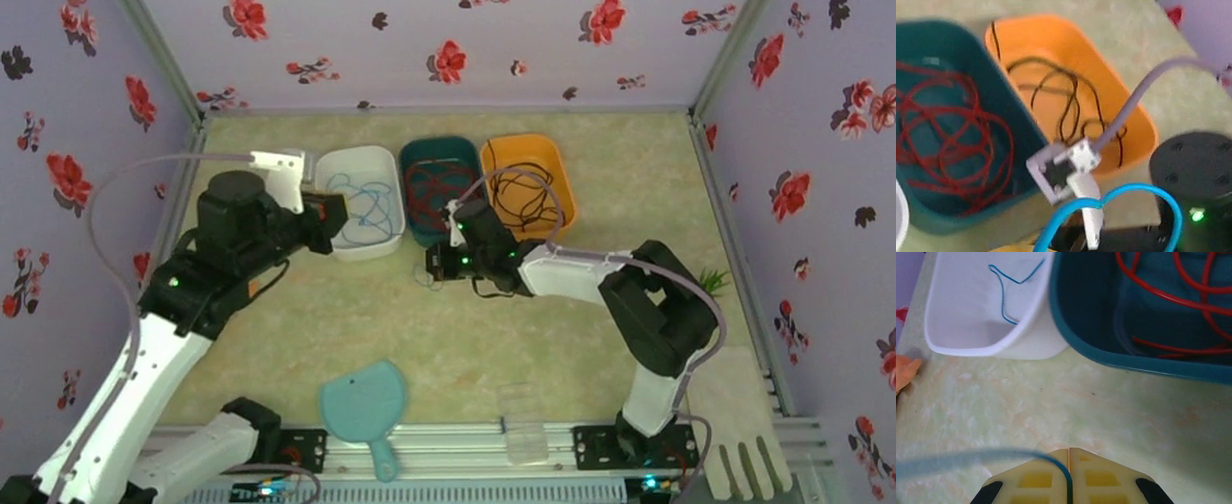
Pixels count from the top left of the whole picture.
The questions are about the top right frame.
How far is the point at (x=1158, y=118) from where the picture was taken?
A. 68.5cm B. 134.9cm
A
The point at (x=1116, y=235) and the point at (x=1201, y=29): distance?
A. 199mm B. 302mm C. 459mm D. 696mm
D
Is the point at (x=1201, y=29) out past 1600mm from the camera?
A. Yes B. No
B
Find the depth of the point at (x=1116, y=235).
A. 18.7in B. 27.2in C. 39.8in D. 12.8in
D
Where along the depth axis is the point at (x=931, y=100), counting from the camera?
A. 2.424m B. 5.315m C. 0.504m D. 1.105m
C
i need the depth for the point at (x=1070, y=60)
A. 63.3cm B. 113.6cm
A
